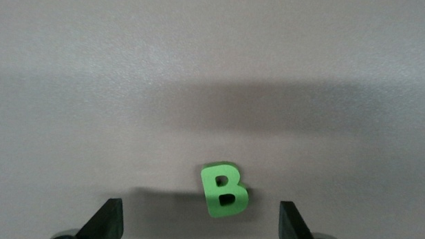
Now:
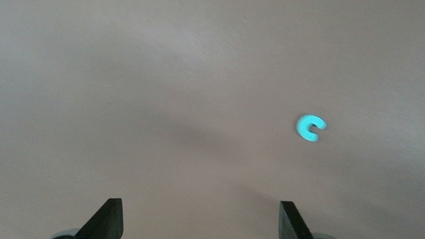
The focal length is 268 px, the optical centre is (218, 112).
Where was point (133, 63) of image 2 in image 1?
[292, 133]
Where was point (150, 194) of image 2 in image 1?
out of view
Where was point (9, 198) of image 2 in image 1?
out of view
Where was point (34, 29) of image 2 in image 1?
[60, 143]
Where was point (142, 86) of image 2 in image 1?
[322, 166]
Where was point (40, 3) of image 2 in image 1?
[53, 89]
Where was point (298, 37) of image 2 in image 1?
out of view
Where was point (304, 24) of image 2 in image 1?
out of view
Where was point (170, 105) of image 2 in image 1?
[385, 178]
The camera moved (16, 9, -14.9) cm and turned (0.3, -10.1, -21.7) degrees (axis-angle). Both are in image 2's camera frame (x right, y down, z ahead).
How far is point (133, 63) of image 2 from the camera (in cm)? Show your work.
Match in image 1: (292, 133)
Lens distortion: small
Without the rotation = (292, 133) rotated by (-0.3, 10.1, 21.7) degrees = (330, 173)
Disparity in x = 330 - 133 = 197 px
Pixels from centre = 330 - 218 = 112 px
Depth = (focal length * move right - pixels from centre * move ahead) / disparity = (268 * 16 - 112 * (-14.9)) / 197 = (4288 - (-1668.8)) / 197 = 5956.8 / 197 = 30.2 cm
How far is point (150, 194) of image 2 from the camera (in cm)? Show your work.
Match in image 1: out of view, so can't triangulate
Depth ≈ 30.5 cm
